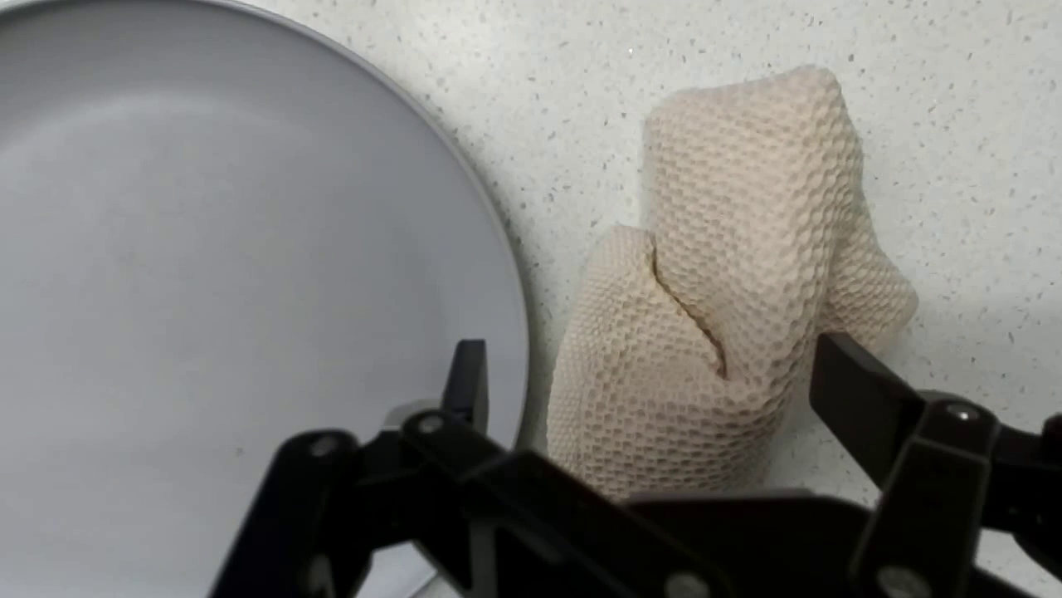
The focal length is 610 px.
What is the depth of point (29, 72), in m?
0.223
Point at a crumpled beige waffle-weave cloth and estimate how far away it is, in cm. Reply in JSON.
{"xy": [739, 249], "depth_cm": 20.6}
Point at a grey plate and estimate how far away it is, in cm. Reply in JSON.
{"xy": [249, 249], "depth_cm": 23.9}
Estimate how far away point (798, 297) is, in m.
0.197
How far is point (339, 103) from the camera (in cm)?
23.2
